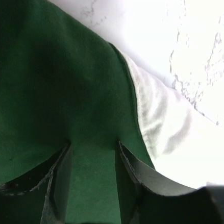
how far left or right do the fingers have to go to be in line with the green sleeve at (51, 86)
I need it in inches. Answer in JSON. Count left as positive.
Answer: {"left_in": 1.0}
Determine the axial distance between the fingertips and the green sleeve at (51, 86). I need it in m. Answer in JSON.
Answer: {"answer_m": 0.014}
